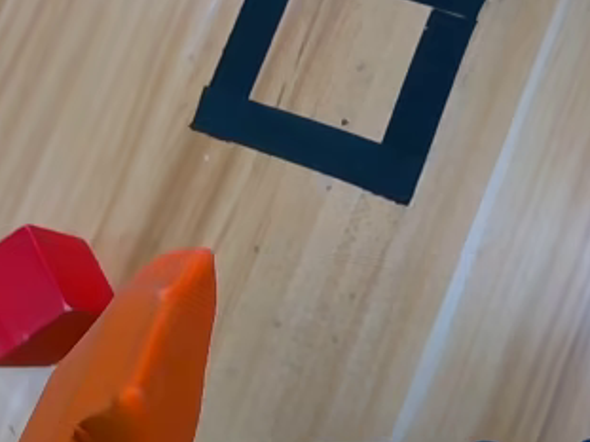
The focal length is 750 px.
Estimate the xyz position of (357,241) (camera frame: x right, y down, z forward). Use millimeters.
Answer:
(26, 8, 299)

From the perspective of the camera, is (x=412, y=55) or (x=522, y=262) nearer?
(x=522, y=262)

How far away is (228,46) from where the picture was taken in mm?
333

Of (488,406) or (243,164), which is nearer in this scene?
(488,406)

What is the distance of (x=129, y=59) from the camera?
348 mm

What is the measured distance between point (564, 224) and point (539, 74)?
6.1cm

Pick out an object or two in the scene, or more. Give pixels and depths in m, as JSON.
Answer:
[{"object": "square", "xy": [302, 141], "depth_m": 0.315}, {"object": "red cube", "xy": [29, 294], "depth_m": 0.295}]

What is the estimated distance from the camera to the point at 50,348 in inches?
12.33

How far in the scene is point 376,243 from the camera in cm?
29.6

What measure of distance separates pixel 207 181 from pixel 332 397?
106mm

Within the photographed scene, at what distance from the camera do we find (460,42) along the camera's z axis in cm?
30.1

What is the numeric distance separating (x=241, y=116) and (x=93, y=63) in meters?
0.08

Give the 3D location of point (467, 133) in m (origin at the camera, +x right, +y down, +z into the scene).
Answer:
(0.069, -0.035, 0.293)

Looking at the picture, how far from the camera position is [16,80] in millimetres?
365

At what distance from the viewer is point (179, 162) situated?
0.33 meters

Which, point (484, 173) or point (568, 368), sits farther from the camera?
point (484, 173)

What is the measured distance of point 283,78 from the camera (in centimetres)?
32.2

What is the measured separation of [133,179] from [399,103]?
0.395 feet
